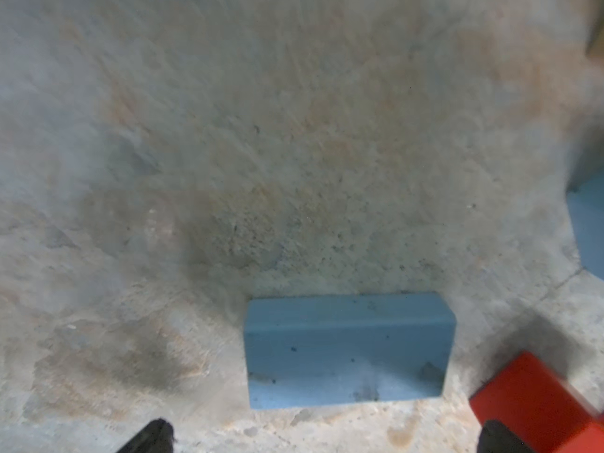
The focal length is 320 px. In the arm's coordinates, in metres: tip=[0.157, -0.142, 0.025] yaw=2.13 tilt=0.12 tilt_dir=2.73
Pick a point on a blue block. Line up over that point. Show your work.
Blue block: at (331, 349)
Spot straight below the gripper: (322, 416)
Error right in the picture ~ 0.002 m
Error up in the picture ~ 0.024 m
Picture right, in the arm's axes = (cos(yaw), sin(yaw)) = (cos(2.13), sin(2.13)) = (-0.531, 0.848)
Picture up, in the arm's axes = (-sin(yaw), cos(yaw)) = (-0.848, -0.531)
Move = error right * picture right + error up * picture up = 0.002 * (-0.531, 0.848) + 0.024 * (-0.848, -0.531) = (-0.021, -0.011) m
New position = tip + move = (0.157, -0.142) + (-0.021, -0.011) = (0.136, -0.153) m
Distance to move = sqrt((-0.021)**2 + (-0.011)**2) = 0.024 m
Already lined up (within 0.02 m)? 0.024 >= 0.02, so no
